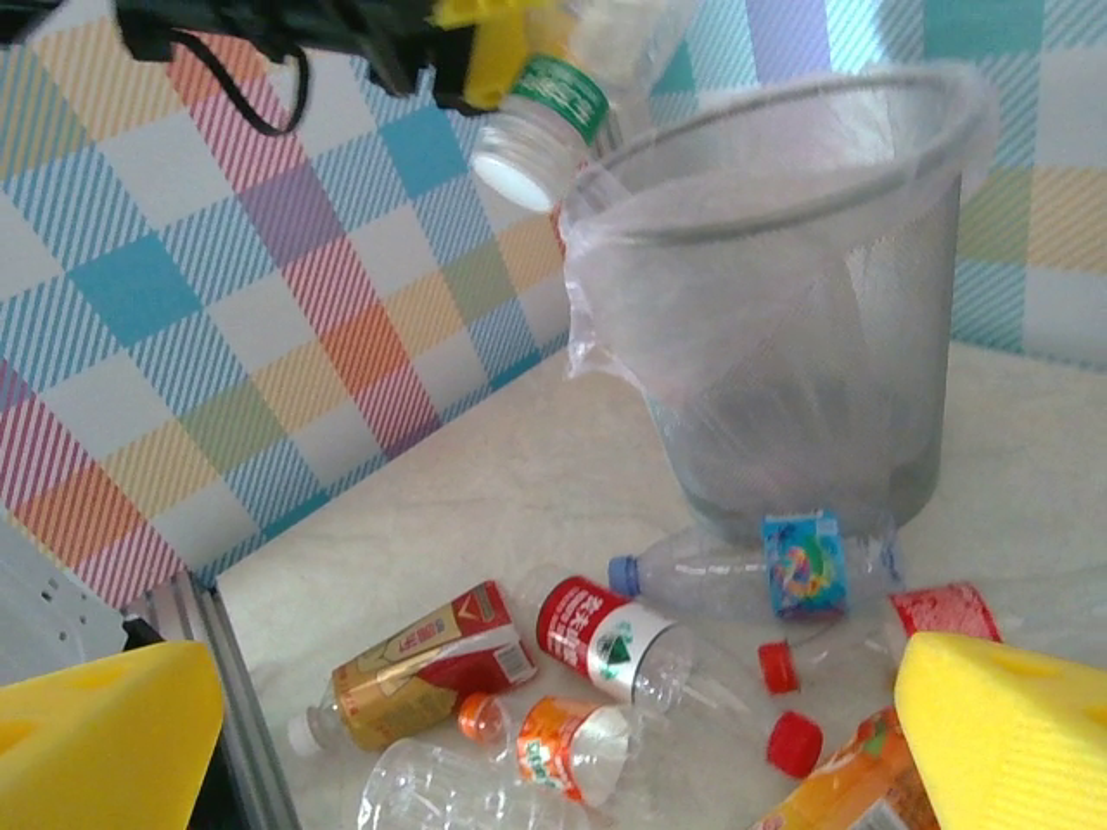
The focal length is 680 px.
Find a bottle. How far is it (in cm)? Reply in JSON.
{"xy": [601, 52], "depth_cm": 26.5}
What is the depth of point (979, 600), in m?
0.375
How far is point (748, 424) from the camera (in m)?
0.440
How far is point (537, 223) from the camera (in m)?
0.913
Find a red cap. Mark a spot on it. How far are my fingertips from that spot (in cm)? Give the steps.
Where the fingertips would meet: at (556, 673), depth ≈ 9.3 cm
Red cap: at (798, 735), depth ≈ 36.7 cm
Ahead = object depth − fingertip depth = 36.7 − 9.3 = 27.4 cm
Right of the fingertips ≈ 13.6 cm
Down from the fingertips ≈ 13.8 cm
Distance = √(ahead² + right² + down²) = √(27.4² + 13.6² + 13.8²) = 33.6 cm
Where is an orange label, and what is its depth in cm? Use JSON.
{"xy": [550, 725], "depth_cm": 40.5}
